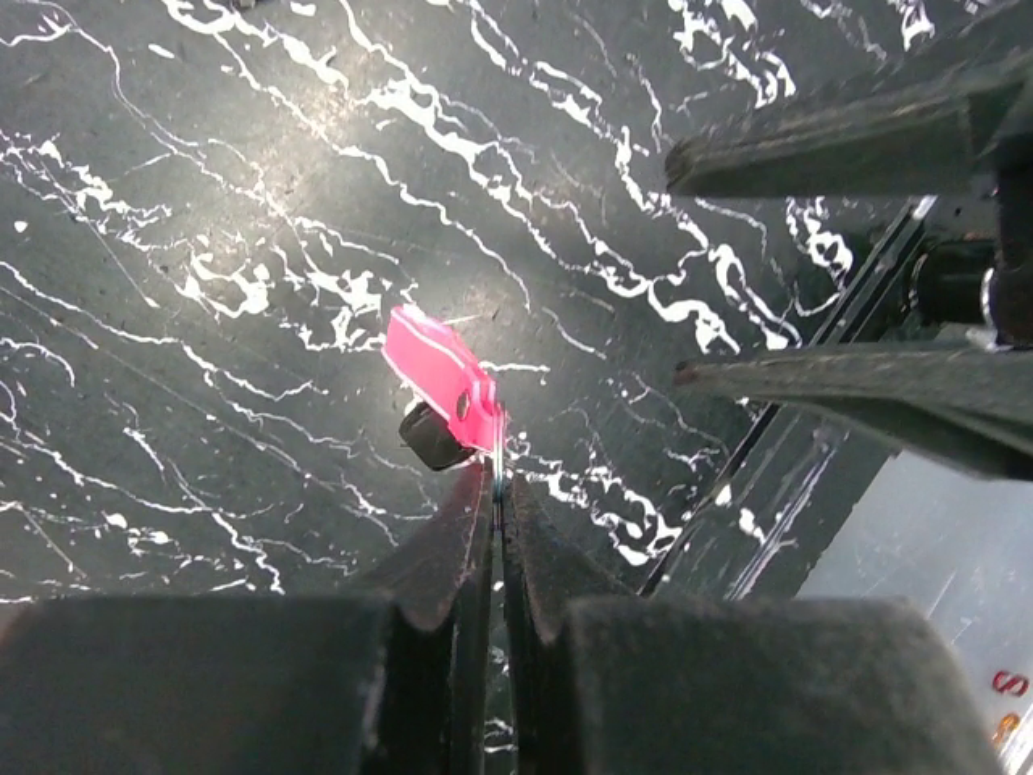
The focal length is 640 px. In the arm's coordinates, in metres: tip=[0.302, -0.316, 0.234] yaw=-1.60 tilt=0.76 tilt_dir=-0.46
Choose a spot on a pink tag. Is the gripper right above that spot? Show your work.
Pink tag: at (425, 351)
Where the gripper would land: (359, 354)
Offset right in the picture ≈ -0.010 m (measured in the arm's xy plane; from this camera angle, the point appears right of the landing spot)
Offset up in the picture ≈ 0.025 m
Picture right, in the arm's axes = (cos(yaw), sin(yaw)) = (cos(-1.60), sin(-1.60)) = (-0.029, -1.000)
Picture up, in the arm's axes = (-sin(yaw), cos(yaw)) = (1.000, -0.029)
Move = offset right × picture right + offset up × picture up = -0.010 × (-0.029, -1.000) + 0.025 × (1.000, -0.029) = (0.025, 0.009) m
New position = tip + move = (0.302, -0.316) + (0.025, 0.009) = (0.327, -0.307) m
Length of the move = √(0.025² + 0.009²) = 0.027 m
Lined up (within 0.02 m)? 0.027 ≥ 0.02, so no
